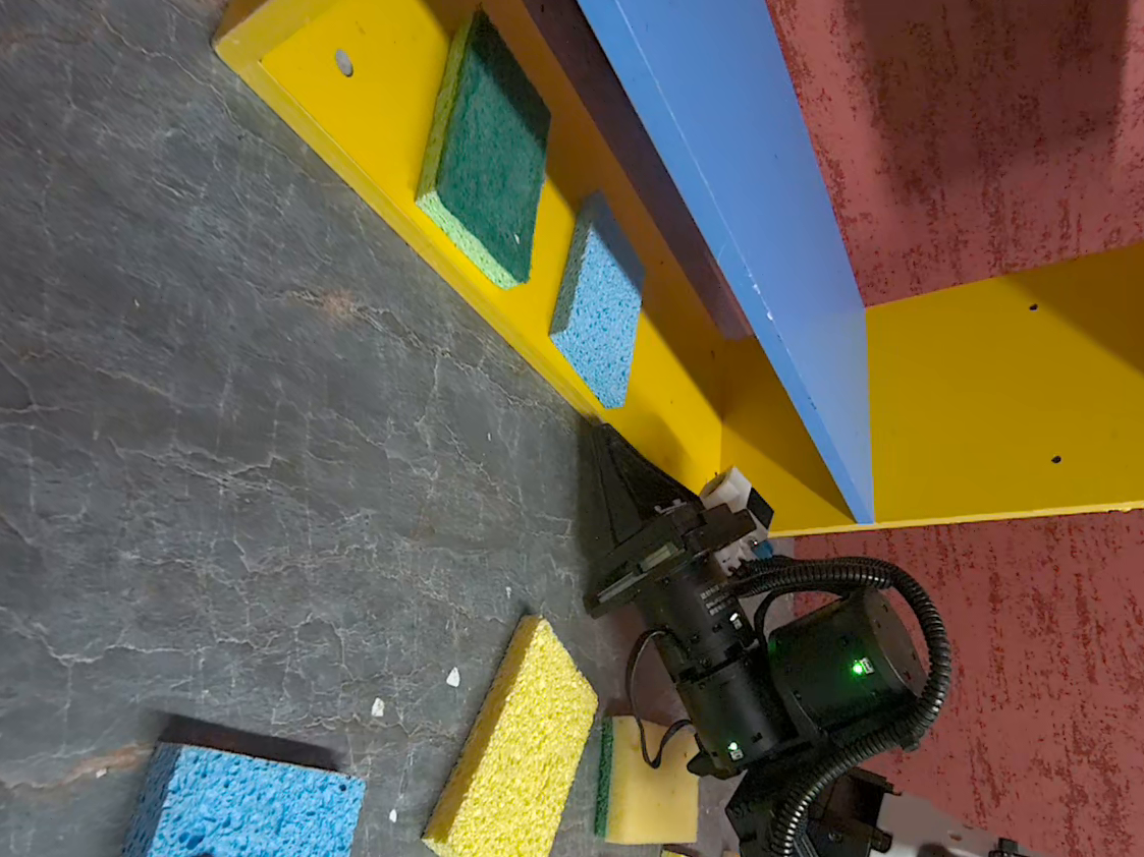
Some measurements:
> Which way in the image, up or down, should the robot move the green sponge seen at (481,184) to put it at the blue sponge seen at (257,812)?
down
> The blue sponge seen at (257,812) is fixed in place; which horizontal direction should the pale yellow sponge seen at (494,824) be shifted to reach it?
left
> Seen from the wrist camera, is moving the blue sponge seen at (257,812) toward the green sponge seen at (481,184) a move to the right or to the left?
right
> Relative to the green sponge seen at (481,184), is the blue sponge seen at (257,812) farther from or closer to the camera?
closer
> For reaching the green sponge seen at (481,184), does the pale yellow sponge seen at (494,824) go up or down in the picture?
up
